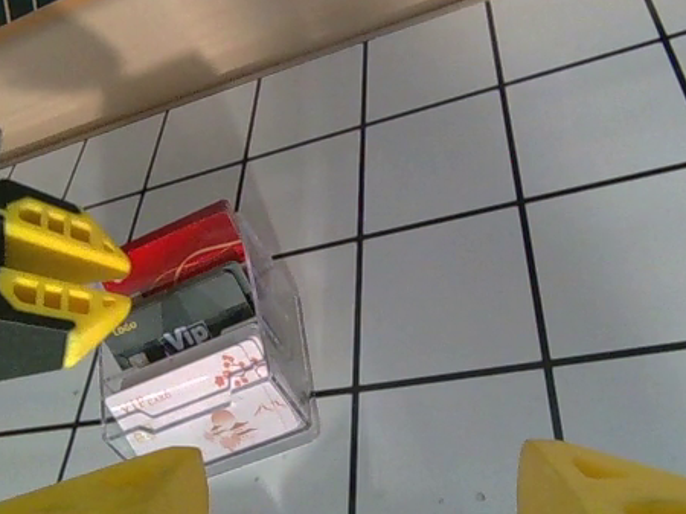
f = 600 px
Question: With columns numbered from the right edge, is the column shift that would bring the red credit card at pixel (198, 241) to the centre positive or negative?
Options: negative | positive
Answer: negative

Question: Moving the red credit card at pixel (198, 241) the greatest distance sideways to touch a side border, which border, right or left, would it touch?
Options: right | left
Answer: right

Question: With pixel x increasing to the right, is the box at pixel (205, 369)'s x-coordinate minus the image centre's x positive or negative?
Options: negative | positive
Answer: negative

Question: Suppose the arm on whichever side of the frame is closer handles the box at pixel (205, 369). Is that the right-side arm?
Options: yes | no
Answer: no

